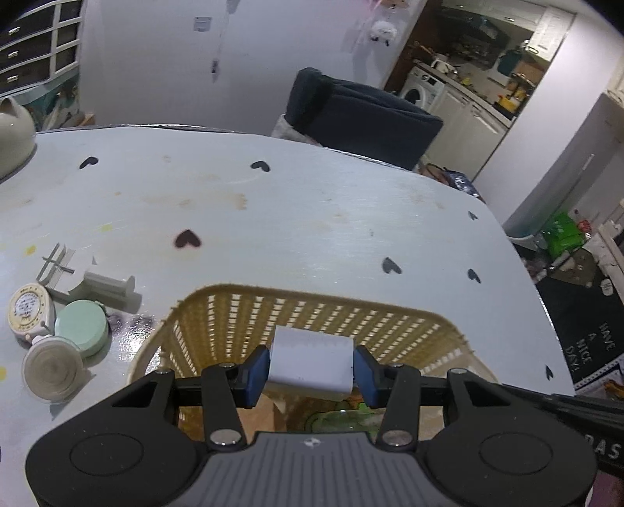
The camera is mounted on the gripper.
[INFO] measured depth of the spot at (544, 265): 134.6 cm
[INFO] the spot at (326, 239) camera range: 34.0 cm
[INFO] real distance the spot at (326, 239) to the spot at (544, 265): 172.9 cm
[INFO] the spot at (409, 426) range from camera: 6.4 cm
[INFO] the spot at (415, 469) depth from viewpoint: 4.9 cm
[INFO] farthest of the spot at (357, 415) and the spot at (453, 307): the spot at (453, 307)
